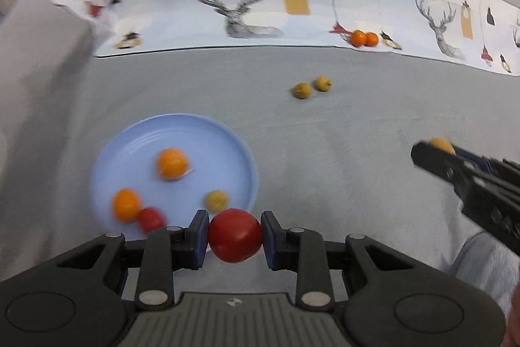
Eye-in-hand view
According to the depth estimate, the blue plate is 13.7 inches from the camera.
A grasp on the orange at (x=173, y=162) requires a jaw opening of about 1.5 inches.
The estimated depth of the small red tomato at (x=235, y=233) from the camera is 5.3 inches.
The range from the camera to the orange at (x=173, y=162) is 12.3 inches.
